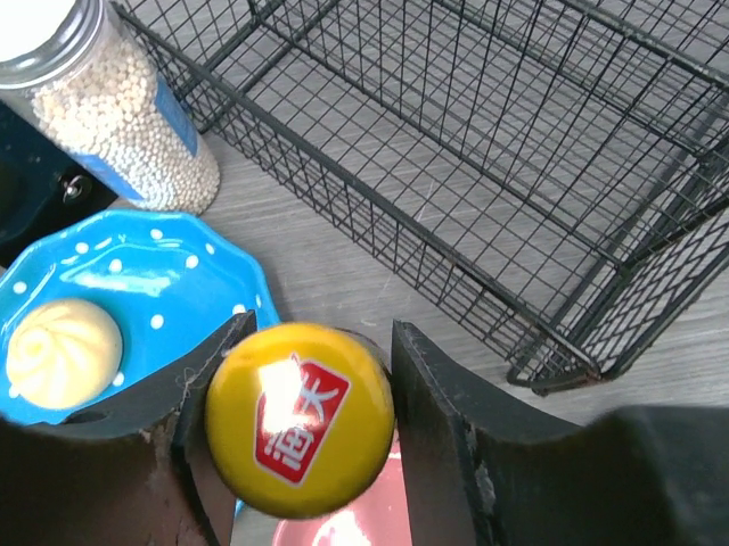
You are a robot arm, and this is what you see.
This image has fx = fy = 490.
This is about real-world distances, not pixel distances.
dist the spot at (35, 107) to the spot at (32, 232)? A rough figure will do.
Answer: About 5 inches apart.
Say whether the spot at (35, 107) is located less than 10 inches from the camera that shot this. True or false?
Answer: True.
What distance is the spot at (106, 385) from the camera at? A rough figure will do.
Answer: I'd say 10 inches.
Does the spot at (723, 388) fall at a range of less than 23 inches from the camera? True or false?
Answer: True.
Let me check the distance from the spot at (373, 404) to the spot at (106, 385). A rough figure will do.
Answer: Straight line: 9 inches.
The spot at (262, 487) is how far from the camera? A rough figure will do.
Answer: Maybe 3 inches.
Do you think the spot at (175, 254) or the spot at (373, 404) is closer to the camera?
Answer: The spot at (373, 404) is closest.
